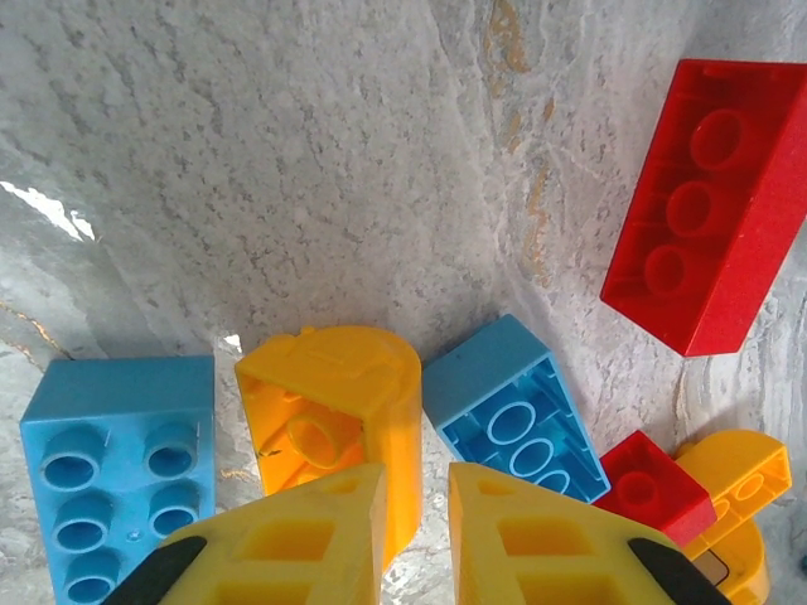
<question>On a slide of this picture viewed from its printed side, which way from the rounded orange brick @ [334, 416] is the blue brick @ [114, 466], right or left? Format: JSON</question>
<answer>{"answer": "left"}</answer>
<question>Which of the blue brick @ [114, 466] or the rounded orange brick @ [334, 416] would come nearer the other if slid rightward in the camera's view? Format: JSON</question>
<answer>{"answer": "the blue brick"}</answer>
